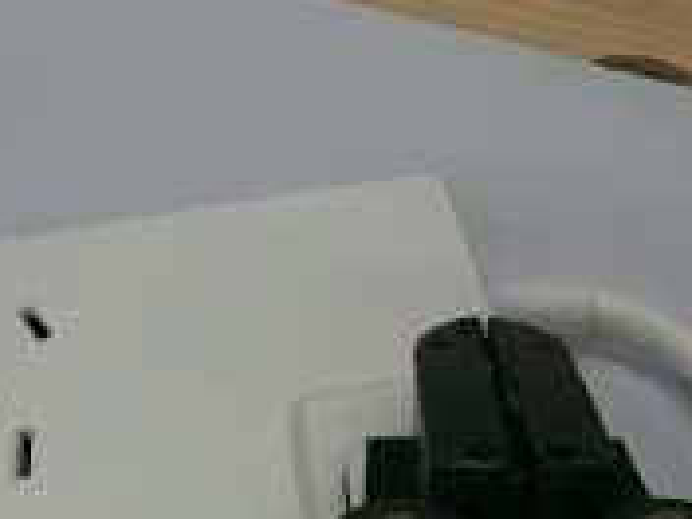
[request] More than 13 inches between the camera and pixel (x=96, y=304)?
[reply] no
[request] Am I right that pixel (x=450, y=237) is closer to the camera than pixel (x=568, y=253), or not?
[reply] yes
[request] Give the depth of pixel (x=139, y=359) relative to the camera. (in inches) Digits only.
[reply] 5.0
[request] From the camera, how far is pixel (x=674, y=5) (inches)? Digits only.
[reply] 10.3
